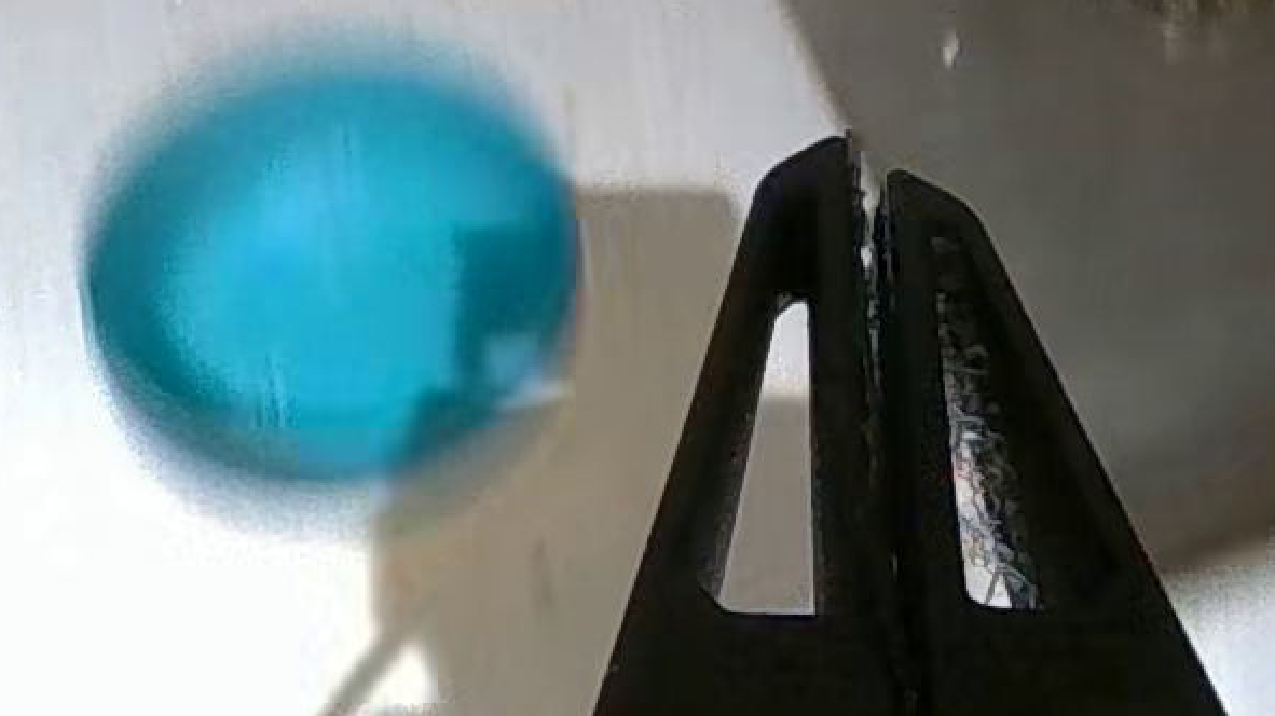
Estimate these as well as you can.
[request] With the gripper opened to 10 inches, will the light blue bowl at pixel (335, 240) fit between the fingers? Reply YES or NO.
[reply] YES
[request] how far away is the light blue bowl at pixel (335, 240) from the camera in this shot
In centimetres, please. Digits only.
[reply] 39.2
